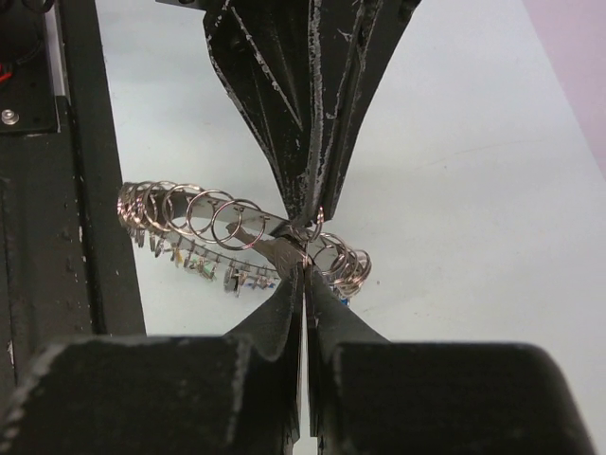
From the viewpoint of this photo, the point at [580, 178] is 57 cm away.
Along the camera's viewing axis, the point at [36, 300] is 32 cm out.
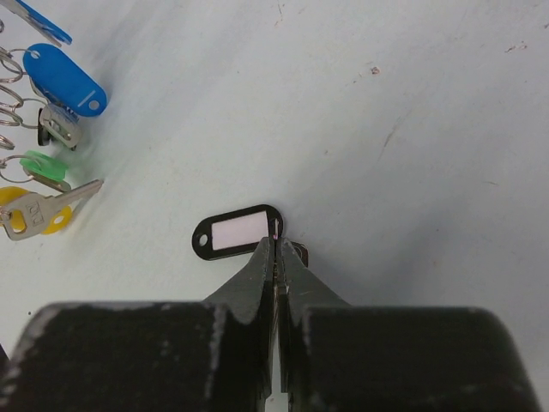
From the viewpoint of this photo, the point at [39, 252] is 21 cm away.
Along the camera's viewing axis, the point at [170, 198] is 19 cm out.
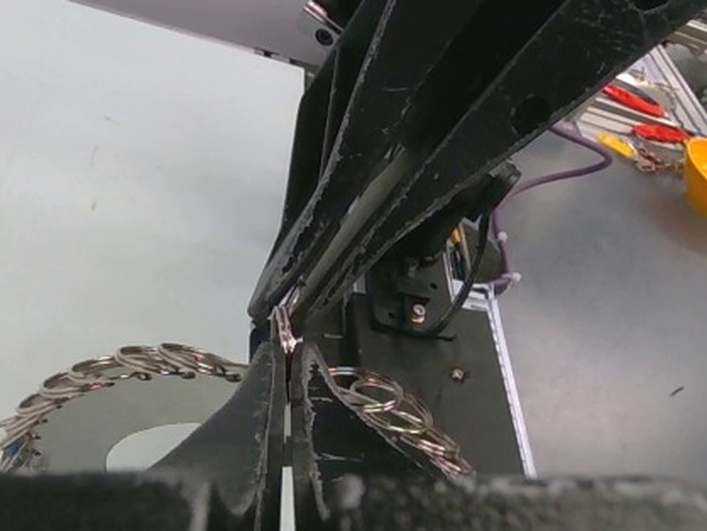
From the viewpoint of this photo, the point at [657, 210] is 78 cm away.
Along the camera's viewing axis, the point at [452, 266] is 58 cm out.
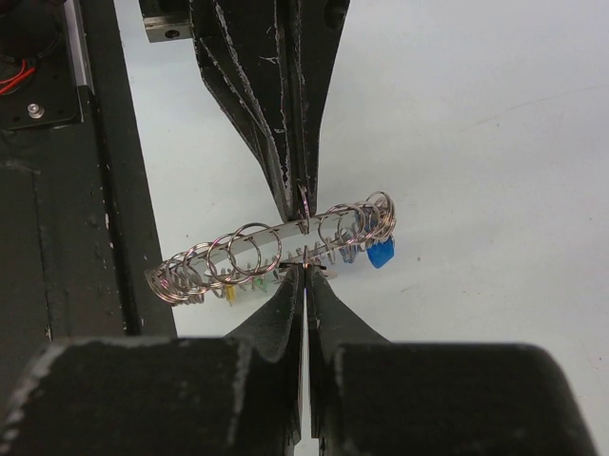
From the viewpoint of this photo, the point at [161, 353] is 3 cm away.
Along the camera's viewing axis, the point at [545, 24] is 49 cm out.
